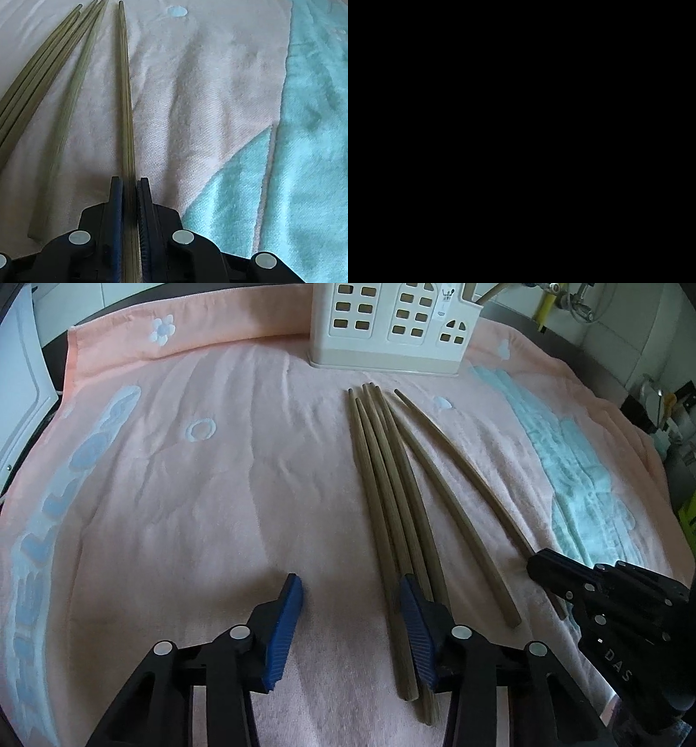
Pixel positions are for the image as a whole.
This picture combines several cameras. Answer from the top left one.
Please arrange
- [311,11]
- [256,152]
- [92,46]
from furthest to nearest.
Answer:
1. [311,11]
2. [92,46]
3. [256,152]

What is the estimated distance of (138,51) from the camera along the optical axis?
0.633ft

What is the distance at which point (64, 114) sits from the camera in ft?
0.51

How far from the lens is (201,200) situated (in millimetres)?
128

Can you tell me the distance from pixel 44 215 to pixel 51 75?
0.10 meters

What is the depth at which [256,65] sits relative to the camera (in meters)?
0.19

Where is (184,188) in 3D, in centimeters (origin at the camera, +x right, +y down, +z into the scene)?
(0.5, 2.3, 13.1)

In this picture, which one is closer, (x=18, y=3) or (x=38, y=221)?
(x=38, y=221)

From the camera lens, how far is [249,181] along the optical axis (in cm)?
13.4

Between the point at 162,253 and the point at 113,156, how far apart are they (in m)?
0.07

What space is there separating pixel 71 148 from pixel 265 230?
0.11m

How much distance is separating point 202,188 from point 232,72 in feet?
0.29

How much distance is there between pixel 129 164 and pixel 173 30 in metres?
0.13

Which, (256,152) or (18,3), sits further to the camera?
(18,3)

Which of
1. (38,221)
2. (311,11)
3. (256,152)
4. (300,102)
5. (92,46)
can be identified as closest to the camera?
(38,221)

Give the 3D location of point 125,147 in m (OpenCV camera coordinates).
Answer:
(-0.026, 0.003, 0.142)

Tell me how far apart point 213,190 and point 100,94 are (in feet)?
0.30

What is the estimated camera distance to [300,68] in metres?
0.19

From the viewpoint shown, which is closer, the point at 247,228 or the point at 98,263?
the point at 98,263

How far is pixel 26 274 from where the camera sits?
0.06 meters

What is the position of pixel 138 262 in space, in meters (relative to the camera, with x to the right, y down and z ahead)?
(-0.014, 0.053, 0.109)

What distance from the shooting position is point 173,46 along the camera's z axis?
19.7 cm

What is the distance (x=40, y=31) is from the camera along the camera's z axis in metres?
0.21
